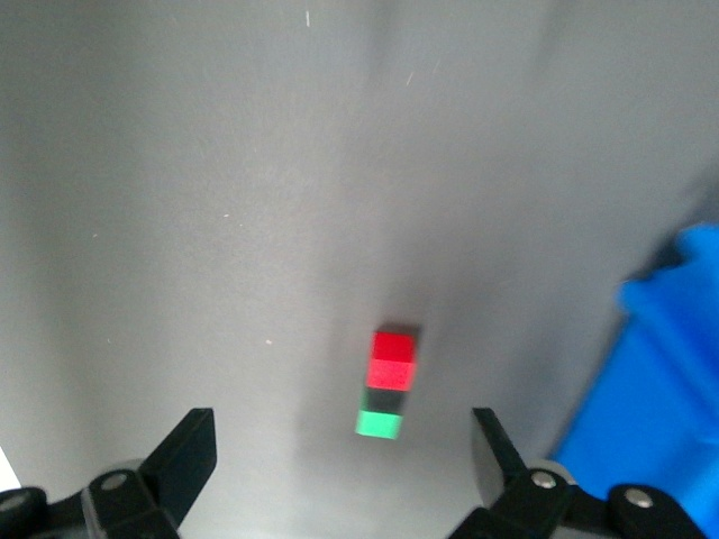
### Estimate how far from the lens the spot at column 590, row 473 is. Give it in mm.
391 mm

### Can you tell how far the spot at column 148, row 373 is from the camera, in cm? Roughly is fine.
41 cm

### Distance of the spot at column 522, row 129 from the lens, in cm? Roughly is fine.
29 cm

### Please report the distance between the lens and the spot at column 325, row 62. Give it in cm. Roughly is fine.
27 cm

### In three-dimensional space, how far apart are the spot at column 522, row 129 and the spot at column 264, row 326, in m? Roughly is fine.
0.26 m

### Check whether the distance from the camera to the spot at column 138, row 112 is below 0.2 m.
no

